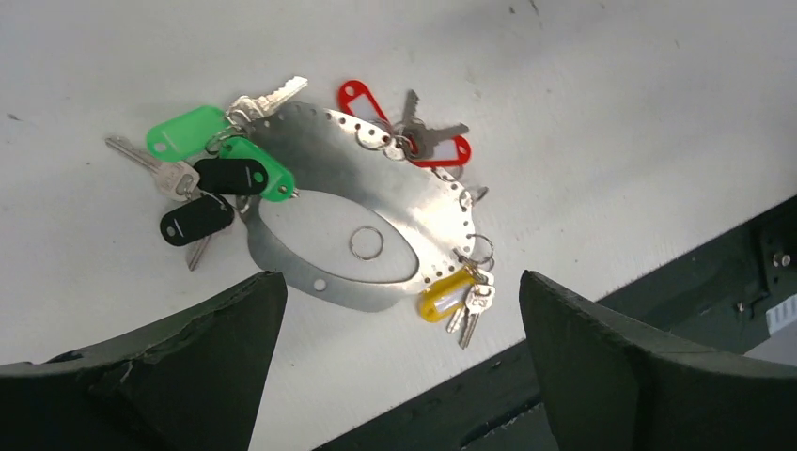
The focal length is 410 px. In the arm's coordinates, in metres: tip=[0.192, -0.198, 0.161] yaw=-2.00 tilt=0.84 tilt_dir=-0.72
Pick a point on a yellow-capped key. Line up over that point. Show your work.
Yellow-capped key: pixel (444, 295)
Going straight down, the gripper lands at: (342, 239)
Error right in the picture ≈ 0.073 m
Error up in the picture ≈ -0.042 m
Picture right, in the arm's axes = (cos(yaw), sin(yaw)) = (cos(-2.00), sin(-2.00)) = (-0.416, -0.909)
Picture up, in the arm's axes = (-sin(yaw), cos(yaw)) = (0.909, -0.416)
Move = error right * picture right + error up * picture up = 0.073 * (-0.416, -0.909) + (-0.042) * (0.909, -0.416) = (-0.069, -0.049) m
New position = tip + move = (0.192, -0.198) + (-0.069, -0.049) = (0.123, -0.247) m
Distance to move = sqrt((-0.069)^2 + (-0.049)^2) = 0.085 m
Lined up before the move (within 0.02 m)? 0.085 >= 0.02, so no
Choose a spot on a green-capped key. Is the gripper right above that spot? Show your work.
Green-capped key: pixel (178, 138)
Going straight down, the gripper lands at: (342, 239)
Error right in the picture ≈ -0.096 m
Error up in the picture ≈ 0.063 m
Picture right, in the arm's axes = (cos(yaw), sin(yaw)) = (cos(-2.00), sin(-2.00)) = (-0.416, -0.909)
Picture up, in the arm's axes = (-sin(yaw), cos(yaw)) = (0.909, -0.416)
Move = error right * picture right + error up * picture up = -0.096 * (-0.416, -0.909) + 0.063 * (0.909, -0.416) = (0.097, 0.061) m
New position = tip + move = (0.192, -0.198) + (0.097, 0.061) = (0.289, -0.137) m
Distance to move = sqrt(0.097^2 + 0.061^2) = 0.115 m
Lined up (within 0.02 m)? 0.115 >= 0.02, so no
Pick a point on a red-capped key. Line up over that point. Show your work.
Red-capped key: pixel (358, 103)
Going straight down, the gripper lands at: (342, 239)
Error right in the picture ≈ 0.010 m
Error up in the picture ≈ 0.089 m
Picture right, in the arm's axes = (cos(yaw), sin(yaw)) = (cos(-2.00), sin(-2.00)) = (-0.416, -0.909)
Picture up, in the arm's axes = (-sin(yaw), cos(yaw)) = (0.909, -0.416)
Move = error right * picture right + error up * picture up = 0.010 * (-0.416, -0.909) + 0.089 * (0.909, -0.416) = (0.077, -0.046) m
New position = tip + move = (0.192, -0.198) + (0.077, -0.046) = (0.269, -0.244) m
Distance to move = sqrt(0.077^2 + (-0.046)^2) = 0.090 m
Lined up before the move (within 0.02 m)? 0.090 >= 0.02, so no
